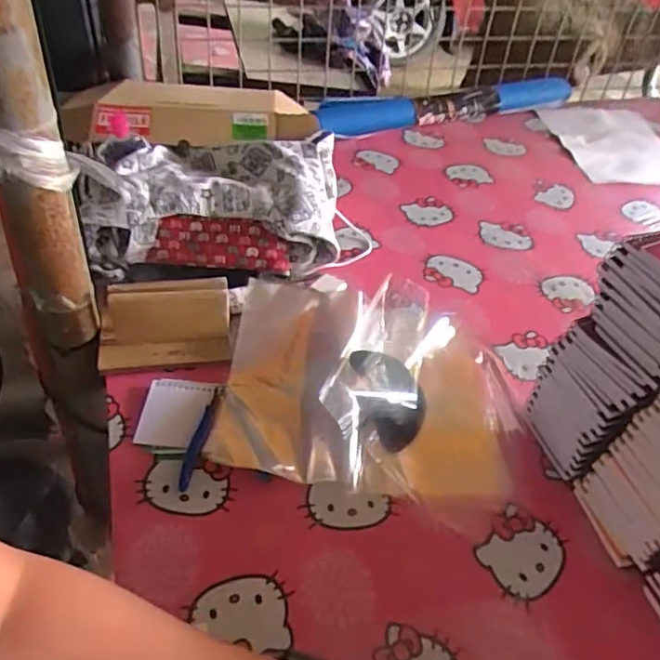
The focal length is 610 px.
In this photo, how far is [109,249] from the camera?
77.1 centimetres

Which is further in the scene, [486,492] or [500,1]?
[500,1]

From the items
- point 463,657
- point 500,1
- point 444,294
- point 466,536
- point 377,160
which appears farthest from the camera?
point 500,1

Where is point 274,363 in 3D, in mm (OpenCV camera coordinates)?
(-62, 38, 685)

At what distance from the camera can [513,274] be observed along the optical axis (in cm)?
86.3

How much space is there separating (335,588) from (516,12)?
113.1cm

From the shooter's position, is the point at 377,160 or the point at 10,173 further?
the point at 377,160

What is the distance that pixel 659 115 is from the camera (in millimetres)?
1394

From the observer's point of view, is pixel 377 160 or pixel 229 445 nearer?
pixel 229 445

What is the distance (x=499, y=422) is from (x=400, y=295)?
8.66 inches

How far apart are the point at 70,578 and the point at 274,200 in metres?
0.54

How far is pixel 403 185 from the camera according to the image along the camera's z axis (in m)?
1.01

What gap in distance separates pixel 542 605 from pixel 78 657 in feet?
1.25

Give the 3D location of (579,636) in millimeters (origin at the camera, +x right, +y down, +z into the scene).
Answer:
(207, 255, 512)

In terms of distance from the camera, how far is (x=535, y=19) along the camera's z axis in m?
1.22

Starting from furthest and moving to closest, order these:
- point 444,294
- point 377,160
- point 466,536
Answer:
point 377,160 → point 444,294 → point 466,536

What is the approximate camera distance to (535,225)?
0.96 meters

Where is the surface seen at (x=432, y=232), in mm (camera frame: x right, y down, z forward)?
(155, -147, 923)

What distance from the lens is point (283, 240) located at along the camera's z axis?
78.0cm

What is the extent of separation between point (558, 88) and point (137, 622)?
1323 millimetres

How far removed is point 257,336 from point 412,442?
0.695ft

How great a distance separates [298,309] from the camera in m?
0.74

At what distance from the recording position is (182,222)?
0.77 metres
